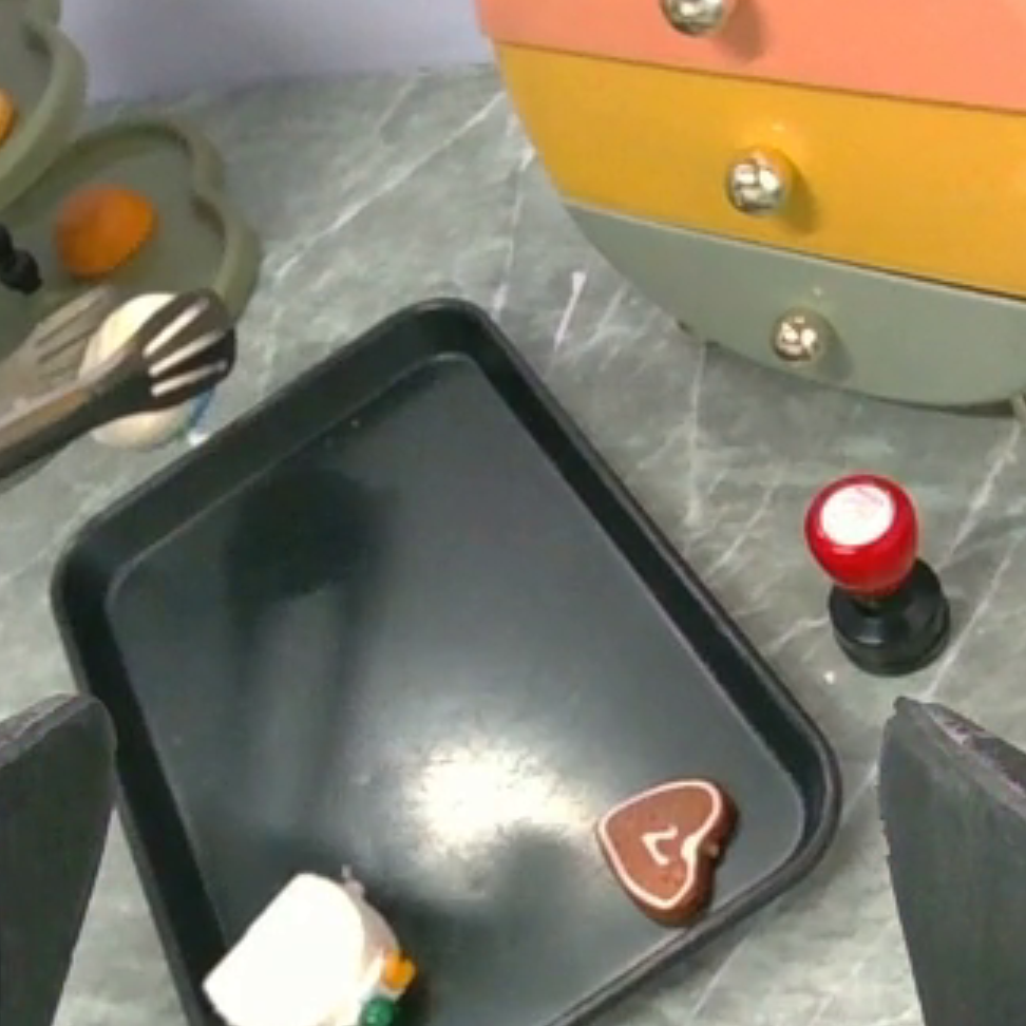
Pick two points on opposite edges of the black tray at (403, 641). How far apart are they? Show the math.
Physical size ≈ 24.0 cm
Opposite edges: (150, 898), (670, 548)
Size in the image = √((670 − 150)² + (898 − 548)²) = 627 px
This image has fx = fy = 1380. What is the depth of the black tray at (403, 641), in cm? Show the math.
Depth = focal length × physical size ÷ size in the image = 1380 × 24.0 ÷ 627 = 52.8 cm
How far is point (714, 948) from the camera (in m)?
0.459
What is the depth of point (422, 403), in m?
0.646
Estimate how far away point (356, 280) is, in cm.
71.4
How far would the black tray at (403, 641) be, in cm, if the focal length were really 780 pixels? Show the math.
Depth = focal length × physical size ÷ size in the image = 780 × 24.0 ÷ 627 = 29.9 cm
